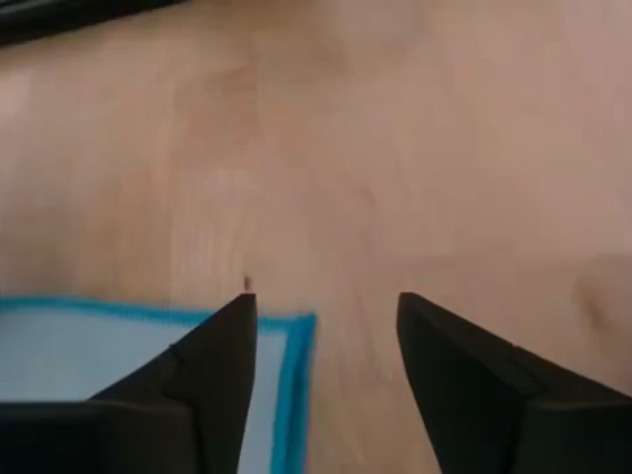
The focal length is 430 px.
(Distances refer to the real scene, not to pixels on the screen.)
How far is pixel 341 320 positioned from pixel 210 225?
0.074 metres

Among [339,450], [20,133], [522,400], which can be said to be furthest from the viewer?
[20,133]

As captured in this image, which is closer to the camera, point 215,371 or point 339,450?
point 215,371

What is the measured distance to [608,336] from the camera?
0.154 meters

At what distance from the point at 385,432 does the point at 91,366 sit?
0.122m

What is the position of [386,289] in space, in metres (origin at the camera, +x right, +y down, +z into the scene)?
(0.028, 0.021, 0.171)

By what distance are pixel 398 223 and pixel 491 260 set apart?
1.53 inches

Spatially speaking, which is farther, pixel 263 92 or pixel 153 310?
pixel 263 92

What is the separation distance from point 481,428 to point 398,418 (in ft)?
0.287

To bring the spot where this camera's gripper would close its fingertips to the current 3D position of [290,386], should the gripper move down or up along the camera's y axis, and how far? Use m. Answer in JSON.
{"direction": "down", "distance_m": 0.037}

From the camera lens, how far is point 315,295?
0.570 feet

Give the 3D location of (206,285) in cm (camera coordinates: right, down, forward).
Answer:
(-4.8, 2.1, 18.2)

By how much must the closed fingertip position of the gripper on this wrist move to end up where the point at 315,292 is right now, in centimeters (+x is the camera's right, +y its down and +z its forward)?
(-0.4, 0.3, 6.4)

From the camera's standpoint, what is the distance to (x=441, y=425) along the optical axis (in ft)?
0.276

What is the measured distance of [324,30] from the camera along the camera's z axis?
23.3 centimetres

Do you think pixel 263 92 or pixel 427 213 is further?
pixel 263 92

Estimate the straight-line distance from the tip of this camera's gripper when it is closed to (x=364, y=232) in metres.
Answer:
0.077

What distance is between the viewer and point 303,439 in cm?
15.2

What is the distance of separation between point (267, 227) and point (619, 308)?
137 millimetres

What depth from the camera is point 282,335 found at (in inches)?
6.65

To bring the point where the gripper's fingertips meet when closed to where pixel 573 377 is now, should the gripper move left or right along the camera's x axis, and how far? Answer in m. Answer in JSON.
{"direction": "right", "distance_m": 0.035}

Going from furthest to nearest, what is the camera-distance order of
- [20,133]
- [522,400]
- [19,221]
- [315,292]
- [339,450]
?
1. [20,133]
2. [19,221]
3. [315,292]
4. [339,450]
5. [522,400]

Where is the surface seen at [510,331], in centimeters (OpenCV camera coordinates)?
(7.0, 3.4, 15.9)

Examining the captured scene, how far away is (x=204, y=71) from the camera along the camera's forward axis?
0.764ft

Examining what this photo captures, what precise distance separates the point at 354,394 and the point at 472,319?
5.2 cm

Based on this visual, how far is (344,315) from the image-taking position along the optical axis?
0.169m

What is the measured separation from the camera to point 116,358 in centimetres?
17.3
